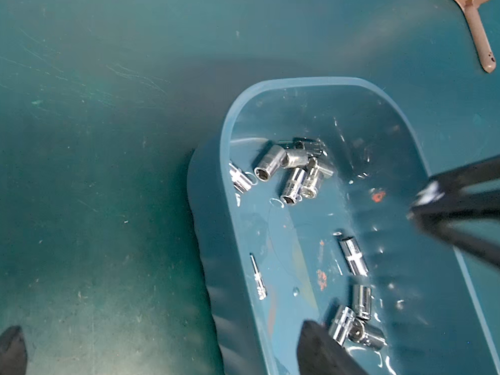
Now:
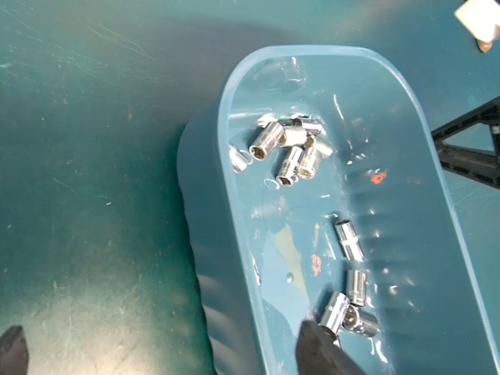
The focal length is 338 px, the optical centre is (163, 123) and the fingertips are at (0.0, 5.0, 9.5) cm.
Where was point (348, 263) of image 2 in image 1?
[354, 278]
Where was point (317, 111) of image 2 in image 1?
[318, 134]
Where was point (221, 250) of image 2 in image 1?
[226, 263]
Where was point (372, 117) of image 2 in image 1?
[371, 138]
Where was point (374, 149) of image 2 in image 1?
[375, 169]
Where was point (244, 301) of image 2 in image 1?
[247, 308]
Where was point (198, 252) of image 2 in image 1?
[207, 266]
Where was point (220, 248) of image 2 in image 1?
[226, 261]
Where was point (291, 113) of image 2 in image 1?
[294, 137]
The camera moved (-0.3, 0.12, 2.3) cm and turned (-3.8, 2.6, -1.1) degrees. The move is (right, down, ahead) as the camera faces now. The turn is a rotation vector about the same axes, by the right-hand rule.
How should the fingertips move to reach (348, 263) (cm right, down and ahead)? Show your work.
In image 1: (354, 278)
Lens distortion: small
Without the rotation = (354, 278) rotated by (3.8, -2.6, 1.1) degrees = (327, 252)
Parallax in x = 327 - 348 = -21 px
Pixels from centre = 327 - 163 = 164 px
Depth = (focal length * move right - pixels from centre * move ahead) / parallax = (338 * (-0.3) - 164 * 2.3) / (-21) = (-101.4 - 377.2) / (-21) = -478.6 / (-21) = 22.8 cm
Right of the camera: about 12.5 cm
Down from the camera: about 8.9 cm
From the fingertips = (right, down, depth) - fingertips = (12.5, 8.9, 22.8) - (0.0, 5.0, 9.5) = (12.5, 3.9, 13.3) cm
Would the fingertips close on that exact spot? no
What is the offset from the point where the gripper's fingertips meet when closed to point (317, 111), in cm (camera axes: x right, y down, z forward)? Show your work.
In image 1: (318, 134)
Lens distortion: small
Without the rotation = (318, 134) rotated by (3.8, -2.6, 1.1) degrees = (300, 114)
Parallax in x = 300 - 317 = -17 px
Pixels from centre = 300 - 163 = 137 px
Depth = (focal length * move right - pixels from centre * move ahead) / parallax = (338 * (-0.3) - 137 * 2.3) / (-17) = (-101.4 - 315.1) / (-17) = -416.5 / (-17) = 24.5 cm
Right of the camera = (x - centre x) * depth / focal length = (317 - 163) * 24.5 / 338 = 11.2 cm
Down from the camera = (y - centre y) * depth / focal length = (111 - 123) * 24.5 / 338 = -0.9 cm
From the fingertips = (right, down, depth) - fingertips = (11.2, -0.9, 24.5) - (0.0, 5.0, 9.5) = (11.2, -5.9, 15.0) cm
Would the fingertips close on that exact spot? no
